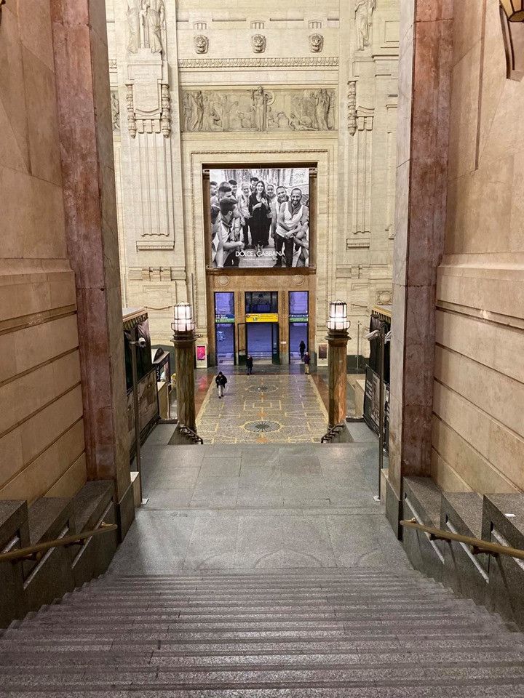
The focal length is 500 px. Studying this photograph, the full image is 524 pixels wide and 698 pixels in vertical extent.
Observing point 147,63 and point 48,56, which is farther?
point 147,63

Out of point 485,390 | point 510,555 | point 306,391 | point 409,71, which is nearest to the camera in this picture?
point 510,555

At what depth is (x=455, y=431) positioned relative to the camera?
5.08m

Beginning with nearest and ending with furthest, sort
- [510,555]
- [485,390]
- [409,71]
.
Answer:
[510,555], [485,390], [409,71]

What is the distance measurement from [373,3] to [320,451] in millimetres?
18891

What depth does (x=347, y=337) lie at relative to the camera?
39.2 feet

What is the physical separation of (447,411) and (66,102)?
5.05 metres

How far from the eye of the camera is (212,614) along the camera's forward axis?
337 cm

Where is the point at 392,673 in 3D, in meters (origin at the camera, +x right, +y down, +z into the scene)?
(0.59, 1.46, 2.26)

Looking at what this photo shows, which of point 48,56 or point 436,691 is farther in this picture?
point 48,56

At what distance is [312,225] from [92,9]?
17781 mm

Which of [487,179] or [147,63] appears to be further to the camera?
[147,63]

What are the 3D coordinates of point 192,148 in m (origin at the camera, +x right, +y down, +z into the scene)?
(-2.91, -8.40, 21.09)

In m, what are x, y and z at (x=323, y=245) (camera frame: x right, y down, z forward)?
(2.70, -4.56, 22.12)

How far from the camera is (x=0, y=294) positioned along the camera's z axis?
370cm

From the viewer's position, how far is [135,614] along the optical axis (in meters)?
3.29

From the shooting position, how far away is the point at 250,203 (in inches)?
849

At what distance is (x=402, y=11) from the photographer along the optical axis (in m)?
5.60

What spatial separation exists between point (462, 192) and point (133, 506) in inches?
208

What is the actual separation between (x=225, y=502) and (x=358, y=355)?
1466 centimetres

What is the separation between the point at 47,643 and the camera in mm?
2625

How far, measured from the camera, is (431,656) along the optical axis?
8.05 ft

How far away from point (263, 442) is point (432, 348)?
8.12m
